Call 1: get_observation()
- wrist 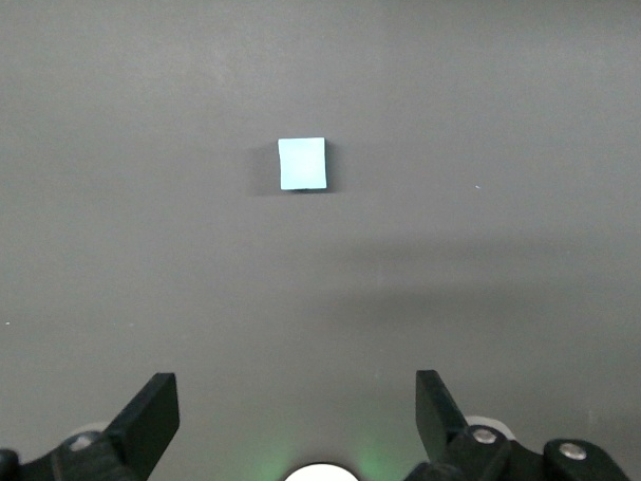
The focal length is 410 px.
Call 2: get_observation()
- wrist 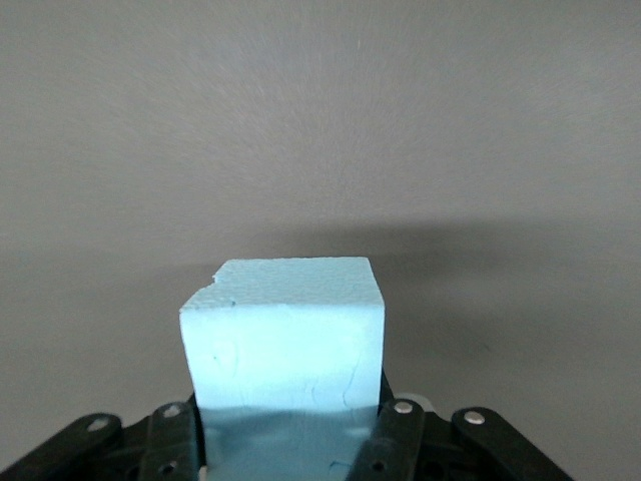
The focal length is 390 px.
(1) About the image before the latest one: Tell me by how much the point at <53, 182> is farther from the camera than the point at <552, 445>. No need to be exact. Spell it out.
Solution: Forty-six centimetres
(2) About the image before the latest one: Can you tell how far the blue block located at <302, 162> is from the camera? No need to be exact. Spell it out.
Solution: Fifty centimetres
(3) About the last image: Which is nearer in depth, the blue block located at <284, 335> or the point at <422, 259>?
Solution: The blue block located at <284, 335>
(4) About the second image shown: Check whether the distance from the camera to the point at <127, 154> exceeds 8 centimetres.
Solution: Yes
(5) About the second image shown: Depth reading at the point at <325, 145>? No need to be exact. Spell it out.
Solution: Twenty centimetres
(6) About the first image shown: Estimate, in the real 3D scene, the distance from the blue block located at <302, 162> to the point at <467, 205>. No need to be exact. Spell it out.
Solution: Twenty-four centimetres
